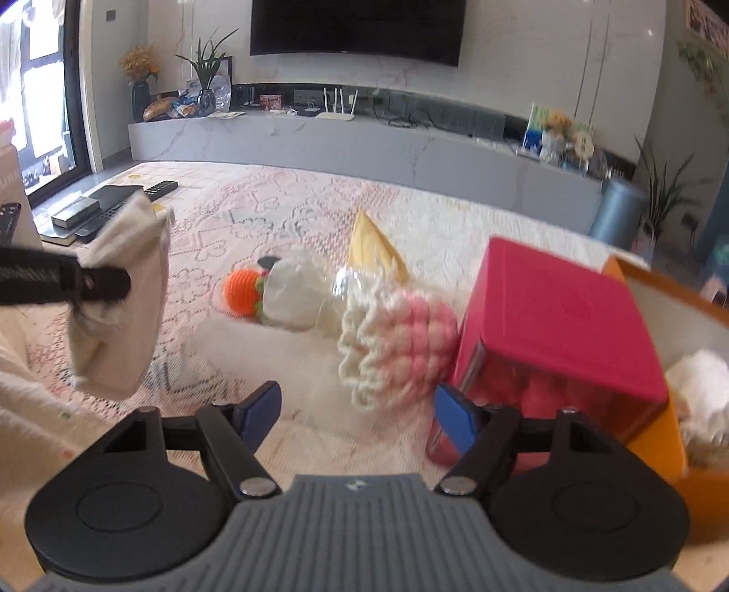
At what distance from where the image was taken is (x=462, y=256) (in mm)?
424

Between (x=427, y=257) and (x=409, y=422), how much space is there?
0.231 meters

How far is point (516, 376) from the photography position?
157 millimetres

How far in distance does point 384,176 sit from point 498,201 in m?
0.606

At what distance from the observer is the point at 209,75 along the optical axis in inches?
64.29

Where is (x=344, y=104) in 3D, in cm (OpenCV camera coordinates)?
(-8.9, -114.4, 167.8)

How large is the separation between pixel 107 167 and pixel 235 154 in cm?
126.2

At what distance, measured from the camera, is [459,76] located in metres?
1.456

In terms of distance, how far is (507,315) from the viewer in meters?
0.159

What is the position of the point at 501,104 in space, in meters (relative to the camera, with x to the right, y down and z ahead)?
(0.760, -1.091, 1.489)

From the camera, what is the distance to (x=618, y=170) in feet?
4.757

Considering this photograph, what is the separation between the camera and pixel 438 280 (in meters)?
0.378

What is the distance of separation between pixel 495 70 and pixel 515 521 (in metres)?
1.968

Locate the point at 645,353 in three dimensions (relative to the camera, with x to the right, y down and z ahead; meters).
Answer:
(0.164, 0.026, 0.145)

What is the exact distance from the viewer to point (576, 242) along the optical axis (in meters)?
0.513

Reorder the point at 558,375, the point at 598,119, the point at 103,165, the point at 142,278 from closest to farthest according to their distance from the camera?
the point at 558,375
the point at 142,278
the point at 598,119
the point at 103,165

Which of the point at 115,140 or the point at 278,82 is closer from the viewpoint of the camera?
the point at 278,82

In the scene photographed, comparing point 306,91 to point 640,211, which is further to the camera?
point 306,91

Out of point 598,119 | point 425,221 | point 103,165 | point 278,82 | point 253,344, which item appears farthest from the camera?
point 103,165

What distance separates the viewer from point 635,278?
0.236 meters

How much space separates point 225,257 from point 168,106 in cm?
224.4

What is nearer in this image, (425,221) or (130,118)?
(425,221)

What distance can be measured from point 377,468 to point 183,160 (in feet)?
7.713
